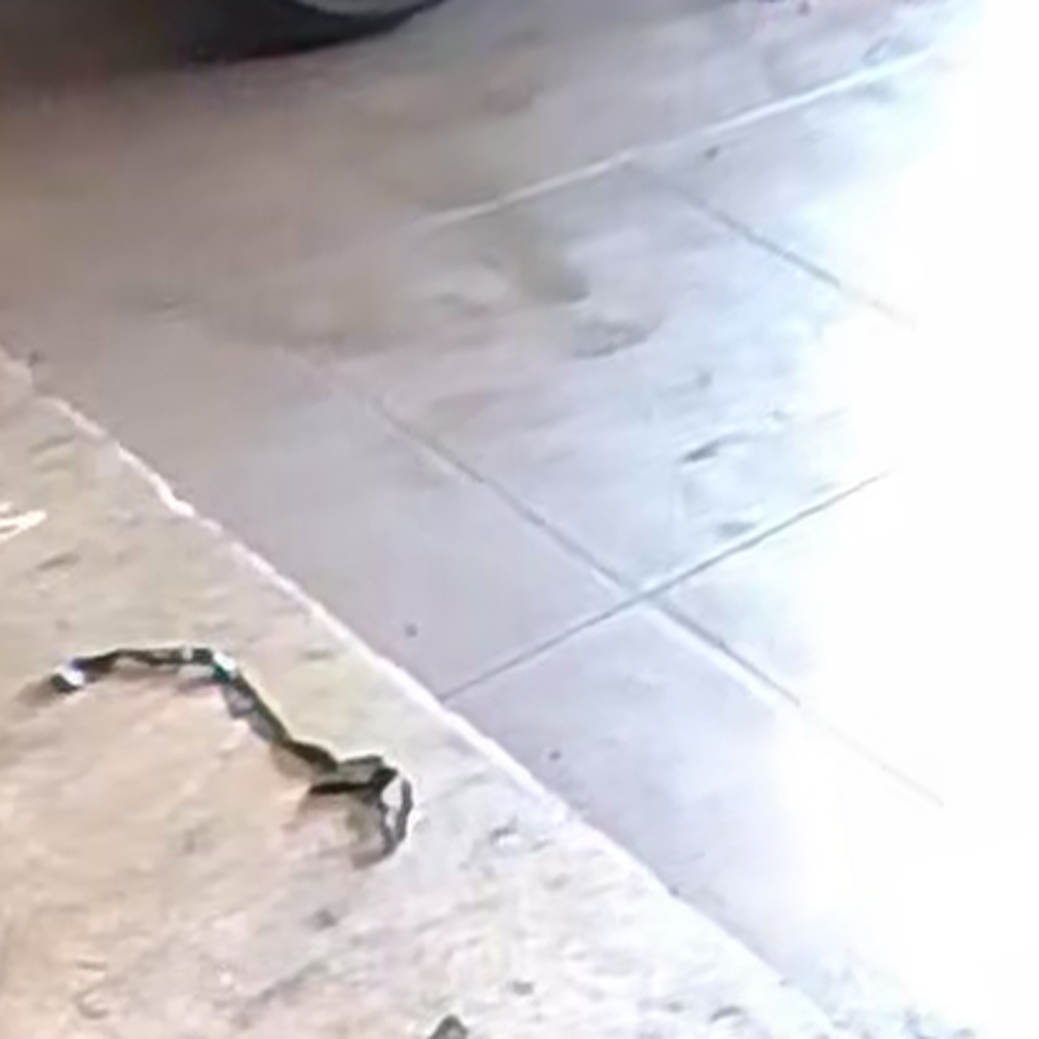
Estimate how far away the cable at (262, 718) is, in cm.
102.8
